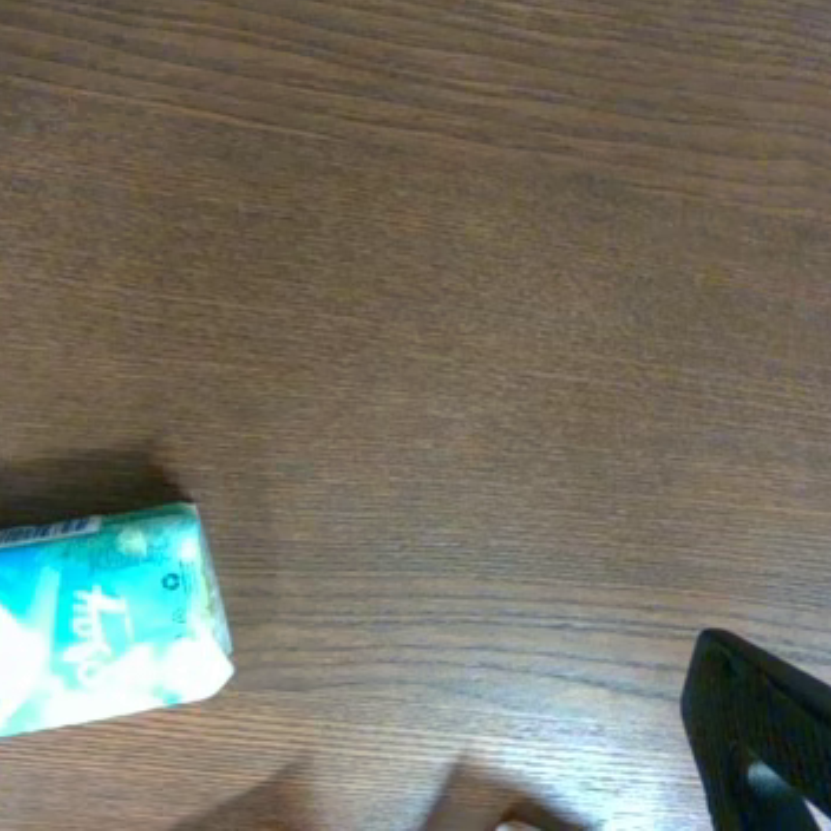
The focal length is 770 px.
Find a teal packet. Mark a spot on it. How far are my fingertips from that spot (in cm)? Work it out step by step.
Where the fingertips would meet: pixel (309, 678), depth ≈ 9.5 cm
Teal packet: pixel (74, 610), depth ≈ 20.1 cm
Ahead = object depth − fingertip depth = 20.1 − 9.5 = 10.6 cm
Right of the fingertips ≈ -6.3 cm
Down from the fingertips ≈ 2.0 cm
Total distance = √(ahead² + right² + down²) = √(10.6² + (-6.3)² + 2.0²) = 12.5 cm
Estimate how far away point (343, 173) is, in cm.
22.8
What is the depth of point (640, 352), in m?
0.240
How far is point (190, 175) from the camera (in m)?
0.224
